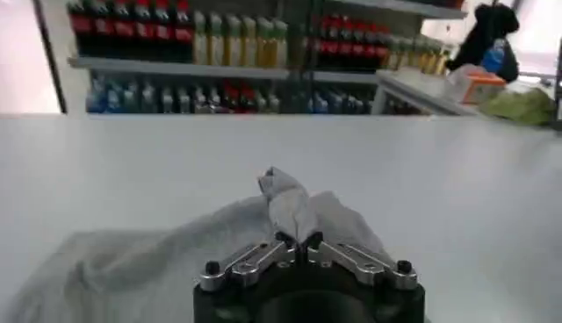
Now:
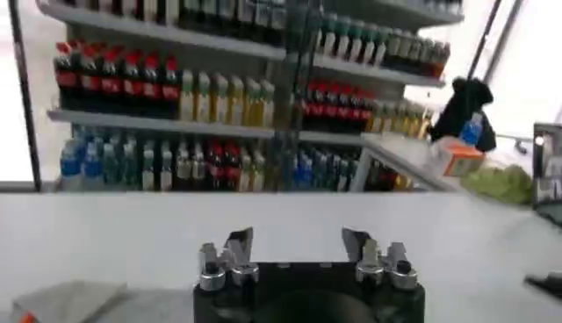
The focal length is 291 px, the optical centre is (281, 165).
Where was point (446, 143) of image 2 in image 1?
[465, 70]
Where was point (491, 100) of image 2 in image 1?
[517, 28]
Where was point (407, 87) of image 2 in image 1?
[425, 21]
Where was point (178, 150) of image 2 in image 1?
[195, 94]
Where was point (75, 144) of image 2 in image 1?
[96, 92]
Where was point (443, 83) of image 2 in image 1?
[464, 13]
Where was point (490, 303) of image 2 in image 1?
[501, 194]
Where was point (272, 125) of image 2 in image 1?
[286, 65]
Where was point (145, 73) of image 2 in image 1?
[157, 15]
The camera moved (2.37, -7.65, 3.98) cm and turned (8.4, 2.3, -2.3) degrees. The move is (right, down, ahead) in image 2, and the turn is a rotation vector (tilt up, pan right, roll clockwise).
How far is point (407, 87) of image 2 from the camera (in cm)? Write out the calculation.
In image 1: (425, 21)
Lens distortion: small
Corrected for the turn = (425, 21) rotated by (-8.4, -2.3, 2.3) degrees = (408, 78)
Parallax in y = 78 - 87 = -9 px, too small to triangulate
Depth by eye ~ 191.2 cm
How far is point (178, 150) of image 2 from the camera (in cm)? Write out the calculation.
In image 1: (195, 94)
Lens distortion: small
Corrected for the turn = (195, 94) rotated by (-8.4, -2.3, 2.3) degrees = (187, 134)
Parallax in y = 134 - 150 = -16 px
Pixels from centre = 134 - 165 = -31 px
Depth = (focal length * move down - pixels from centre * move ahead) / parallax = (291 * (-7.65) - (-31) * 3.98) / (-16) = (-2226.15 - (-123.38)) / (-16) = -2102.77 / (-16) = 131.4 cm
